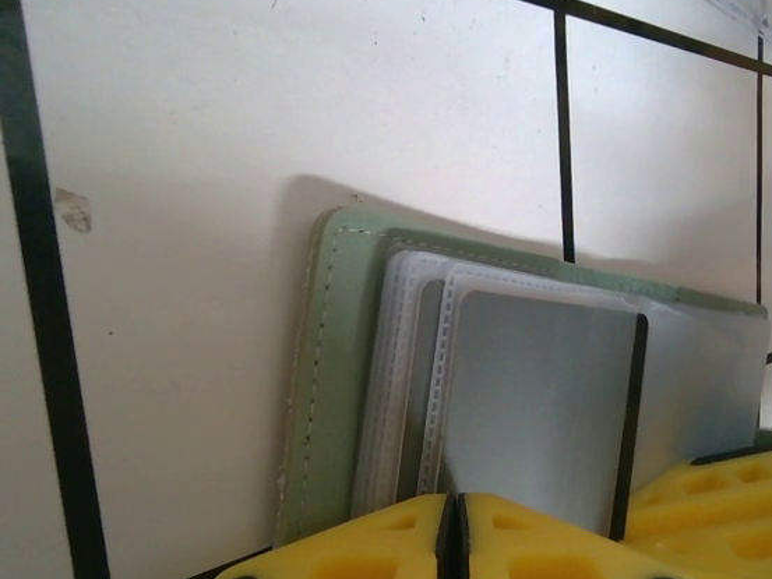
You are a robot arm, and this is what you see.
(1) Sideways, where's the green cover at [355, 240] compared to the fingertips?
Solution: Left: 1.6 centimetres
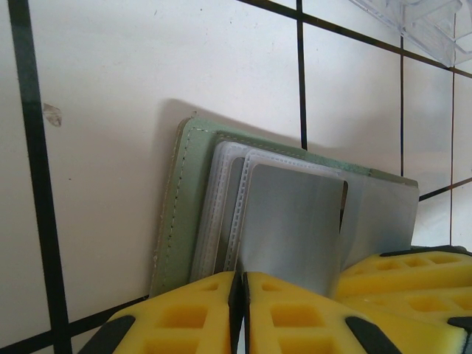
(2) Sideways, where's the green cover at [199, 136] compared to the fingertips?
Solution: Left: 1.2 centimetres
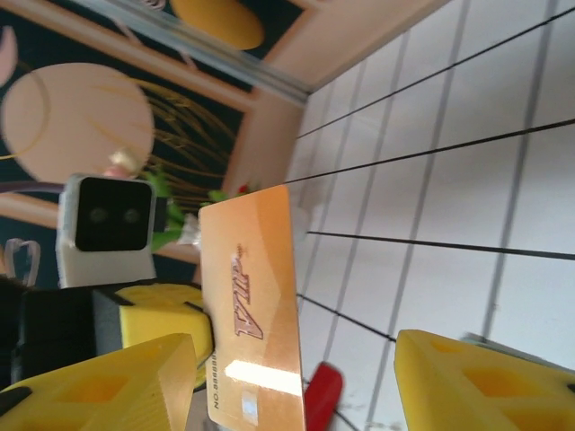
(3) Sideways, where's the tan-gold credit card at [248, 278] compared to the fingertips?
Solution: Left: 1.6 centimetres
